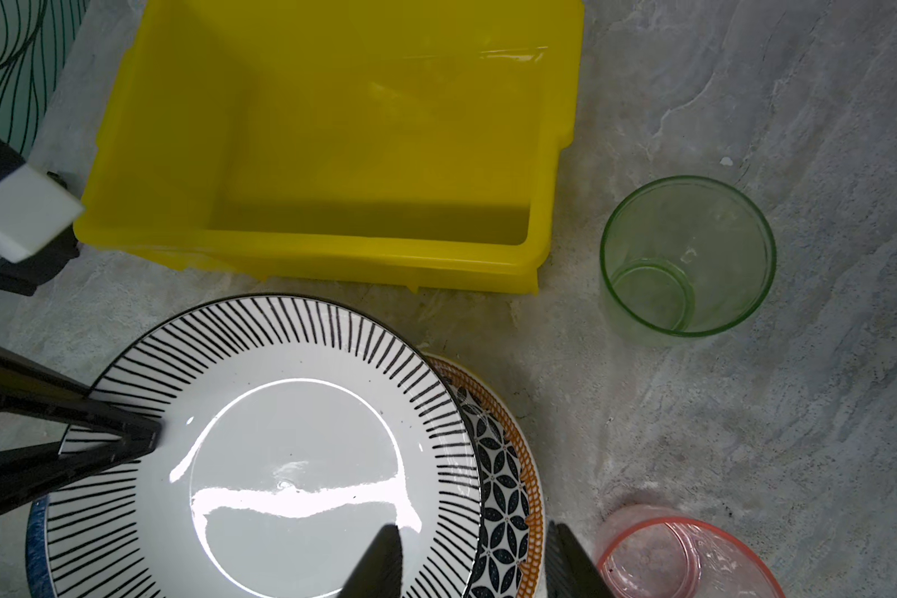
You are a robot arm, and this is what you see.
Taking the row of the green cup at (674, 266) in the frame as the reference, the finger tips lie below it.
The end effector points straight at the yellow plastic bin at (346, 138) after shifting 12 cm left and 8 cm up.
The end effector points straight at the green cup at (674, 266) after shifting 15 cm right and 0 cm up.
